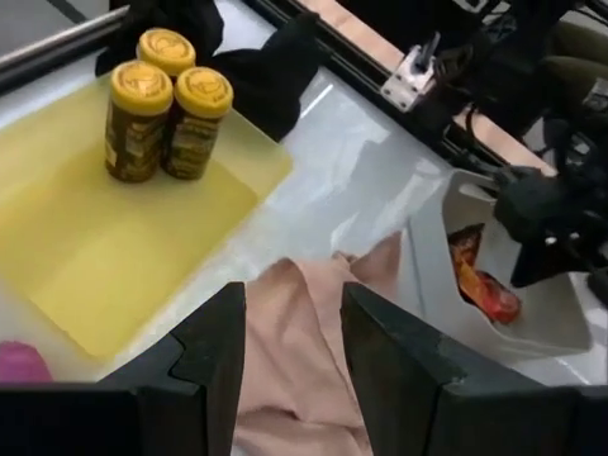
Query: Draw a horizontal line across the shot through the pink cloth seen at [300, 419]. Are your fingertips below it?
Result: no
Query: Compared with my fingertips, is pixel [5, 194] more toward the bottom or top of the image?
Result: top
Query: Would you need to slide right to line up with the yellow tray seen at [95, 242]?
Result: no
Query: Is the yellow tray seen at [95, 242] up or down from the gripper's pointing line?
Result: down
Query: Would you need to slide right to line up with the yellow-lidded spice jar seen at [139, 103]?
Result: no
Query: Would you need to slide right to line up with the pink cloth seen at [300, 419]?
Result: yes
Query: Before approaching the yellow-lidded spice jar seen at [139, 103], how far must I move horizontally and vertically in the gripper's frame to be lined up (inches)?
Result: left by 4.1 inches; up by 1.6 inches
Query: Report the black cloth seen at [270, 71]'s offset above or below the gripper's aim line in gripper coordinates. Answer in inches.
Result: up by 2.7 inches
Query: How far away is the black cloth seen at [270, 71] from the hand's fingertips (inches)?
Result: 16.1 inches
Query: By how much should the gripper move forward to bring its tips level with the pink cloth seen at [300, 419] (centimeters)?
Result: 16.2 centimeters
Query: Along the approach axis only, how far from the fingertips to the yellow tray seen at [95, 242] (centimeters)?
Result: 24.2 centimeters
